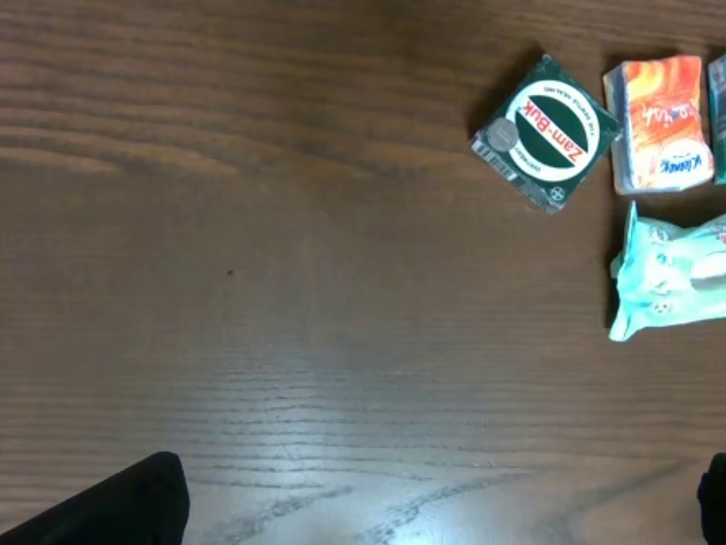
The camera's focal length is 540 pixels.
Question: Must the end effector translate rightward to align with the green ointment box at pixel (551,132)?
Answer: Yep.

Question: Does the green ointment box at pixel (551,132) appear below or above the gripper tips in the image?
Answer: Above.

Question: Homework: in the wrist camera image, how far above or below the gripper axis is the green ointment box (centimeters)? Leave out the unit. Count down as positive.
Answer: -2.4

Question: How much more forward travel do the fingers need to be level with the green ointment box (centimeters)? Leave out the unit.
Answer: 23.5

